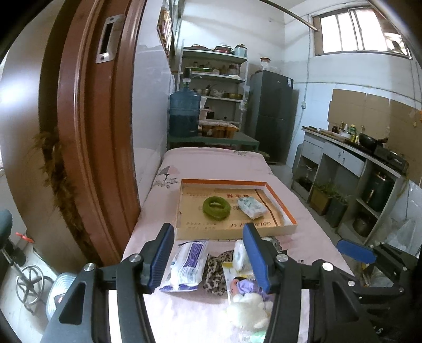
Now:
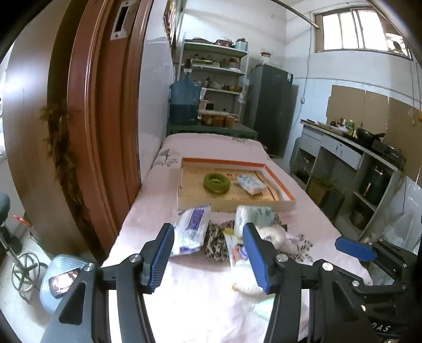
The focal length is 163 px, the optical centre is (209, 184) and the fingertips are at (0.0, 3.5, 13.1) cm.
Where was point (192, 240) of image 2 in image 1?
[190, 279]
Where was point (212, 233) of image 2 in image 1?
[210, 268]
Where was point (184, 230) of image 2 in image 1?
[182, 267]
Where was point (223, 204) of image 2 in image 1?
[222, 234]
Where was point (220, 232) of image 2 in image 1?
[219, 265]
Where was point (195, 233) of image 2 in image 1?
[193, 271]
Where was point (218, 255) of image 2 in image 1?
[216, 289]
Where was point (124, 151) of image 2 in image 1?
[119, 177]
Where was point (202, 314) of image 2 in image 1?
out of view
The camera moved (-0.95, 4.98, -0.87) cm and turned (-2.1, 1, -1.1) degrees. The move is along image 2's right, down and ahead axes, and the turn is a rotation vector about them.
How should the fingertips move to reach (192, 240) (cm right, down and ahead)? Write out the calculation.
In image 1: (190, 279)
Lens distortion: too large to triangulate
Depth by eye ≈ 22.0 cm
Right of the camera ≈ -2.4 cm
Down from the camera ≈ 8.0 cm
From the fingertips = (right, down, depth) - fingertips = (-2.4, 8.0, 22.0) - (0.0, 3.5, 13.1) = (-2.4, 4.5, 8.9) cm
Is that point where the fingertips would close? no
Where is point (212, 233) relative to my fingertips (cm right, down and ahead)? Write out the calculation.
In image 1: (210, 268)
Lens distortion: too large to triangulate
Depth by eye ≈ 25.3 cm
Right of the camera ≈ 0.5 cm
Down from the camera ≈ 7.9 cm
From the fingertips = (right, down, depth) - fingertips = (0.5, 7.9, 25.3) - (0.0, 3.5, 13.1) = (0.5, 4.4, 12.2) cm
Is that point where the fingertips would close? no
